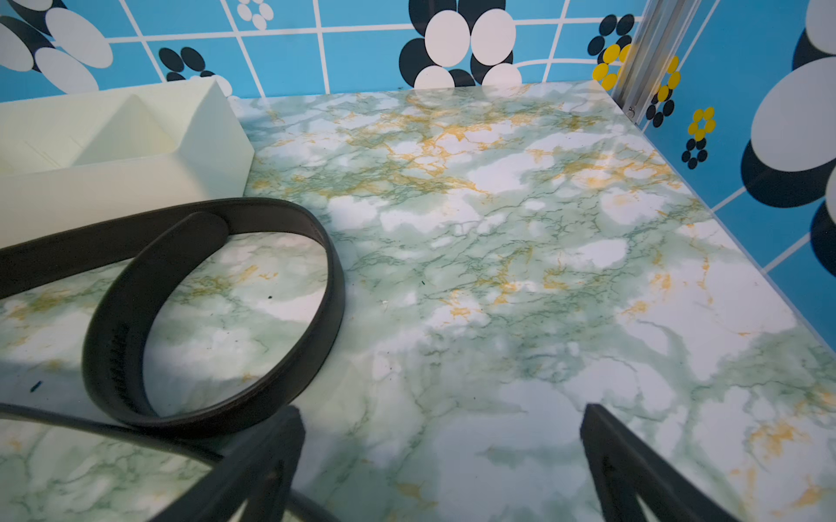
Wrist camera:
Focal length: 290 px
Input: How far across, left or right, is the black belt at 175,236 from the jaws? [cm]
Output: left 18.5 centimeters
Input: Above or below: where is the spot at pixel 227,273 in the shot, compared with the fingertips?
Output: above
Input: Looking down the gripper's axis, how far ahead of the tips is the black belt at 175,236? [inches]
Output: around 5.0 inches
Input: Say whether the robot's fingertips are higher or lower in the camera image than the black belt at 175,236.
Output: lower
